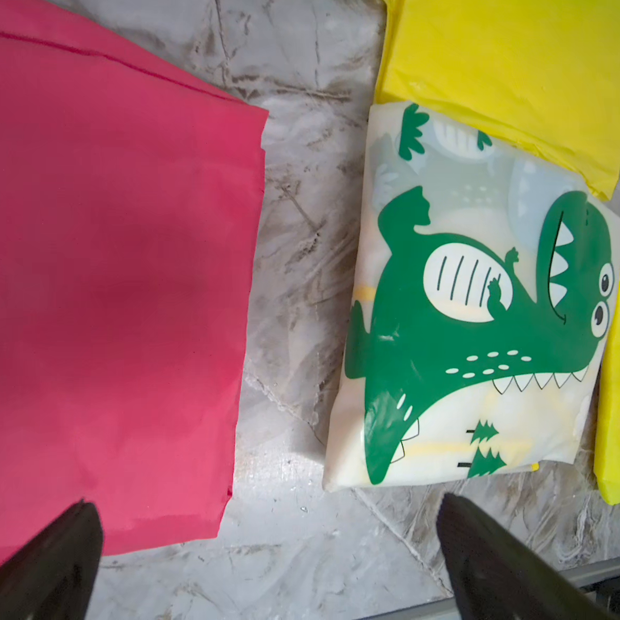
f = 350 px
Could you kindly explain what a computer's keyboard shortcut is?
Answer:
It is a key or combination of keys that quickly triggers a command.
Camera-to-dinosaur raincoat at <471, 317> range?
Answer:
210 mm
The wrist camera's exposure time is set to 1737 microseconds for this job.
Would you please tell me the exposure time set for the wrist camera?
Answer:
1737 microseconds
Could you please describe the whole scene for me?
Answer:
Several flat, colourful packages lie on a grey and white marble-patterned surface. A large pinkish-red one is on the left, while on the right there is a pale one with a green dinosaur print, with bright yellow material beside it. Two dark, blurred gripper fingers show at the bottom of the view.
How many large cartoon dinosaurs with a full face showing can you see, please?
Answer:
There is one.
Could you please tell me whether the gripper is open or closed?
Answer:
The gripper is open.
